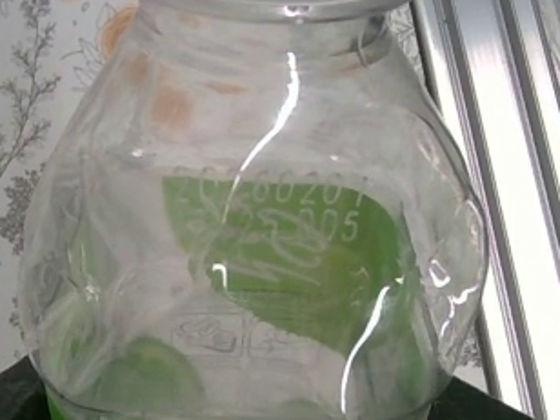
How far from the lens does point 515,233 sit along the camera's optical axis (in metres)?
0.36

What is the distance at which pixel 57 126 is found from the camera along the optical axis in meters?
0.38

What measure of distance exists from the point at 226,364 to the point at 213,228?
0.01 m

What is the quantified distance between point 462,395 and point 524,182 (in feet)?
0.92

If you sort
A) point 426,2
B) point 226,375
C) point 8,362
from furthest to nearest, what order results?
point 426,2 → point 8,362 → point 226,375

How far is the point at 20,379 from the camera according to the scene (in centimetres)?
9.8

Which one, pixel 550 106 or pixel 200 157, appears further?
pixel 550 106

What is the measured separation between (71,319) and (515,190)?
0.31 metres

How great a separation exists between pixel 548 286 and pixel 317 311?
30.0 cm

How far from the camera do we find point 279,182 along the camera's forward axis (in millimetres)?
78

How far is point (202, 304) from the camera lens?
0.08 metres

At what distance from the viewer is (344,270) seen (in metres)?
0.08

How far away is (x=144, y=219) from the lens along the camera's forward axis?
8.1 centimetres

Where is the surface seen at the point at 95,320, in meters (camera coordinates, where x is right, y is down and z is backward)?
(-0.022, 0.013, -0.082)

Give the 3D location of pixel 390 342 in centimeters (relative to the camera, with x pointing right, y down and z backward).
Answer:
(1.2, 1.5, -8.1)

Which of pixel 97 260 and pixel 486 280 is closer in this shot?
pixel 97 260

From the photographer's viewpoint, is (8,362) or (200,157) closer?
(200,157)

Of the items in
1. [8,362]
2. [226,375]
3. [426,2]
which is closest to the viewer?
[226,375]

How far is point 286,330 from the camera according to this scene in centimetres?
7.9

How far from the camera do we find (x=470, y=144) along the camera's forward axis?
37.0 centimetres

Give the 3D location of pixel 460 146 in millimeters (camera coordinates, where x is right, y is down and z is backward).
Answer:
(91, -32, -370)
